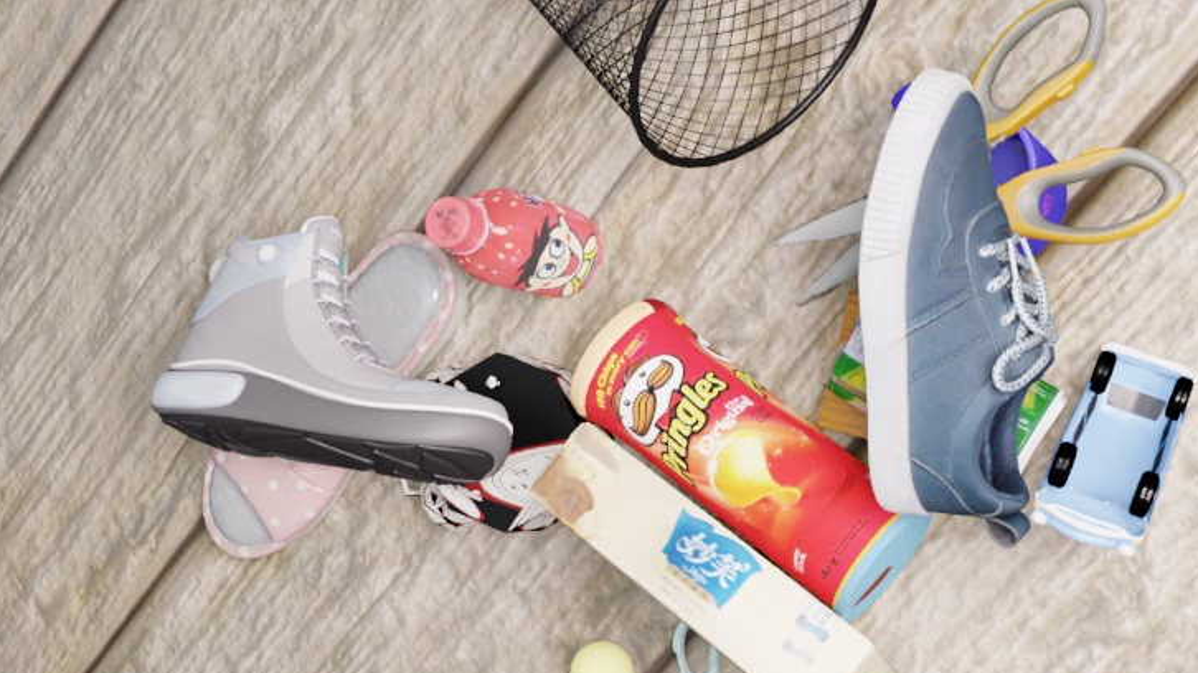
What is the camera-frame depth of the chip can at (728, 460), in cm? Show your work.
Edges: (596, 337), (896, 580)
Physical size across the line of sight ≈ 22.8 cm
Apparent size = sqrt((896 - 596)^2 + (580 - 337)^2) = 386 px
Focal length ≈ 1510 px
Depth = focal length * physical size / apparent size = 1510 * 22.8 / 386 = 89.2 cm
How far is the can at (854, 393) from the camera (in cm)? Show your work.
Edges: (830, 371), (1047, 434)
Physical size across the line of sight ≈ 12.6 cm
Apparent size = sqrt((1047 - 830)^2 + (434 - 371)^2) = 226 px
Depth = focal length * physical size / apparent size = 1510 * 12.6 / 226 = 84.2 cm
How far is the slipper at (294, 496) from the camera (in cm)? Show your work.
Edges: (444, 253), (221, 550)
Physical size across the line of sight ≈ 25.5 cm
Apparent size = sqrt((444 - 221)^2 + (550 - 253)^2) = 371 px
Depth = focal length * physical size / apparent size = 1510 * 25.5 / 371 = 103.8 cm
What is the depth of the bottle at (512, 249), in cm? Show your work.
Edges: (426, 215), (599, 264)
Physical size across the line of sight ≈ 11.1 cm
Apparent size = sqrt((599 - 426)^2 + (264 - 215)^2) = 180 px
Depth = focal length * physical size / apparent size = 1510 * 11.1 / 180 = 93.1 cm
